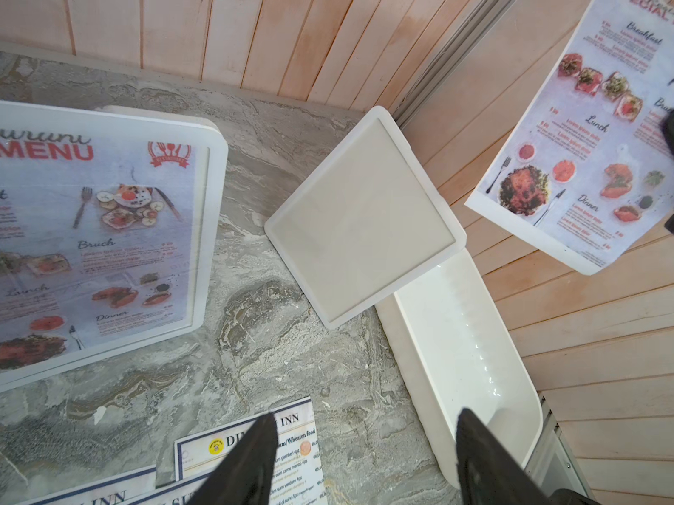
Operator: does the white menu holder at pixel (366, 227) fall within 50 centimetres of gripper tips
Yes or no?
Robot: yes
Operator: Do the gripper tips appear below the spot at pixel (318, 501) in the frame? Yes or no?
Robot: no
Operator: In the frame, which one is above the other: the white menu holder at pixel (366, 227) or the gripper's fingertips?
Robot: the white menu holder at pixel (366, 227)
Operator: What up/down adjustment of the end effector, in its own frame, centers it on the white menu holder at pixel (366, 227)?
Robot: down 2.7 centimetres
